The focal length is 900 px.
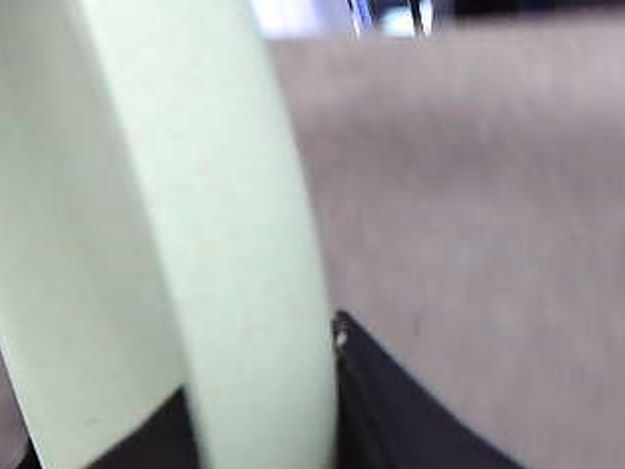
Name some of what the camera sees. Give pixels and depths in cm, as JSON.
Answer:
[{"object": "held plate", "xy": [116, 138], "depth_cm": 7.5}]

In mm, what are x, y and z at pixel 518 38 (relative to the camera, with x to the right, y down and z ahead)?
(183, -174, 798)

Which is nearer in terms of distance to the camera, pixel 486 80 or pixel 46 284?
pixel 46 284

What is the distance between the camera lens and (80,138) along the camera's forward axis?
17.0 centimetres

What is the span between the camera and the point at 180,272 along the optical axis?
0.08m

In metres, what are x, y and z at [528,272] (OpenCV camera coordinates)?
(0.136, 0.024, 0.580)

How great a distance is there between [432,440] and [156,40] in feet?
0.16

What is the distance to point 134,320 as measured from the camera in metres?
0.18

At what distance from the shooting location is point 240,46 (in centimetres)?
8.3

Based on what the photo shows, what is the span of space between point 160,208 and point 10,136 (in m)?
0.13

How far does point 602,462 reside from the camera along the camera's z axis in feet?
1.54

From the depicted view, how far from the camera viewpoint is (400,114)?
29.92 inches

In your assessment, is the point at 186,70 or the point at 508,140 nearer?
the point at 186,70

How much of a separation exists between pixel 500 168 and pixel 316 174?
0.15 metres

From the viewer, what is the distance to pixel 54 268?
0.668ft

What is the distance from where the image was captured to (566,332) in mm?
537

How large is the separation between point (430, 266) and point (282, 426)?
526mm

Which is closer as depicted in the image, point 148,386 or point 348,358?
point 348,358
